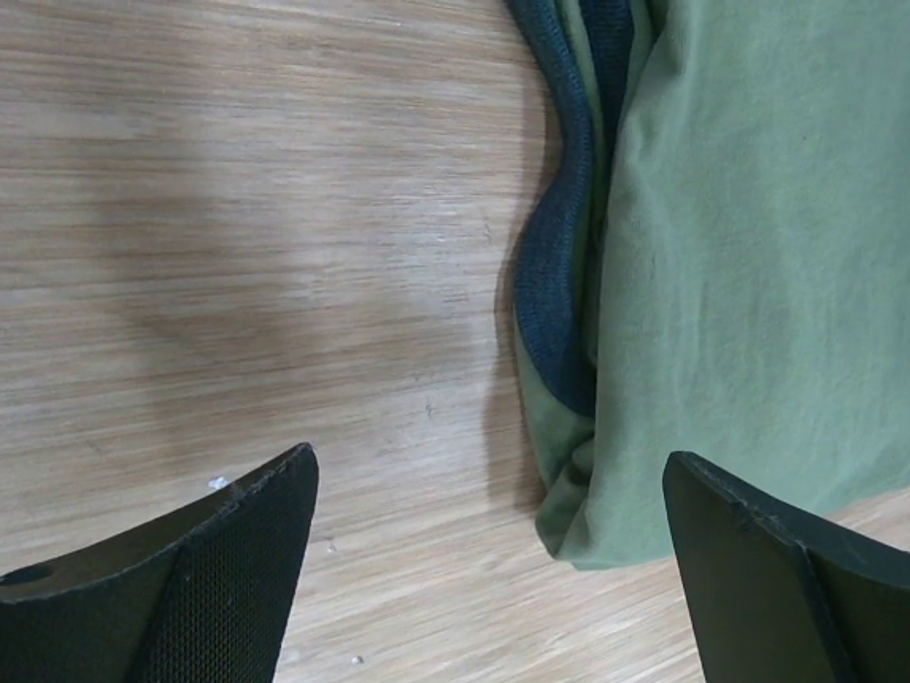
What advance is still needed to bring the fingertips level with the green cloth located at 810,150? I'd say 9.3 cm.
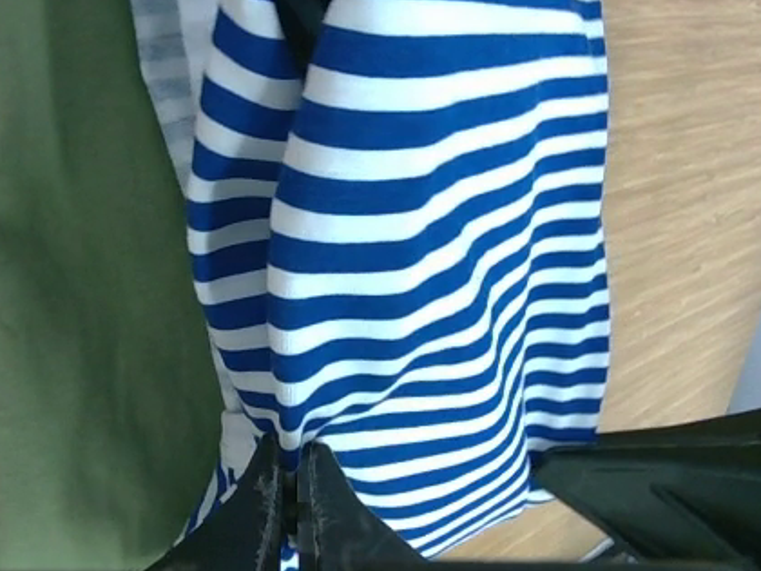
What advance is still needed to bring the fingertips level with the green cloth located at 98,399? I'd say 3.7 cm.
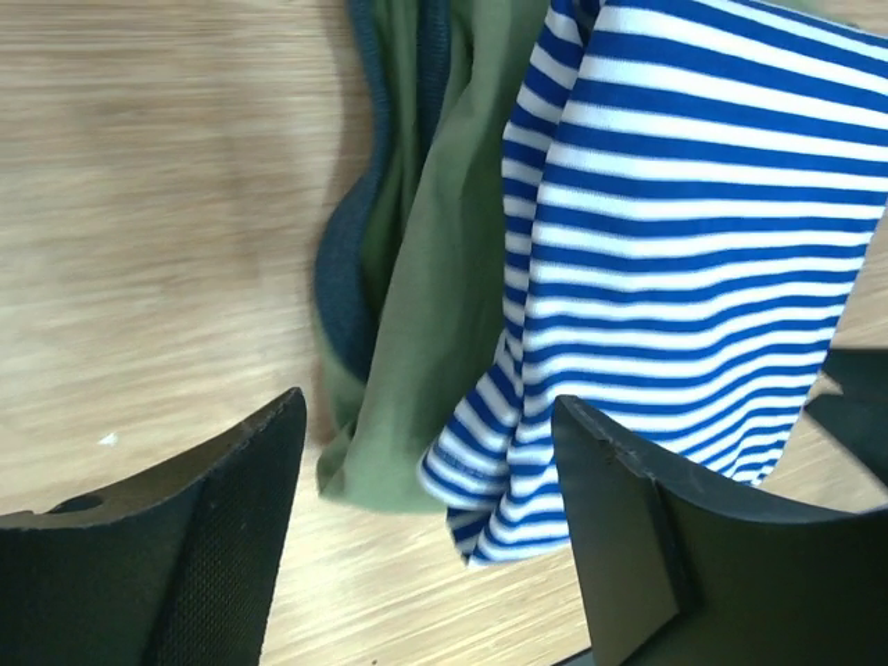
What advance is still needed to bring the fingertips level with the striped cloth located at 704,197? I'd say 4.0 cm.
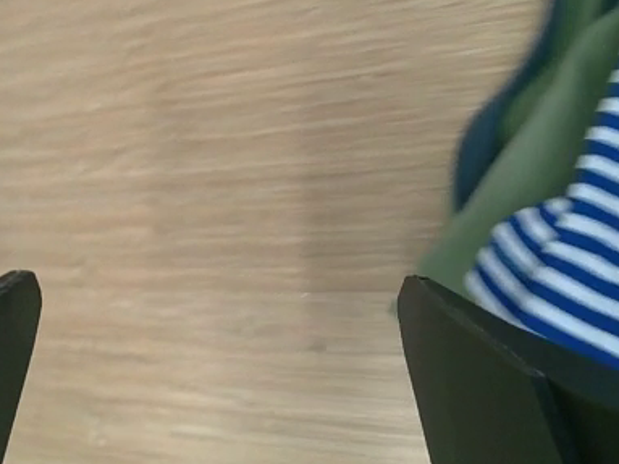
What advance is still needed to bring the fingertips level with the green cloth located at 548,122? I'd say 9.0 cm.
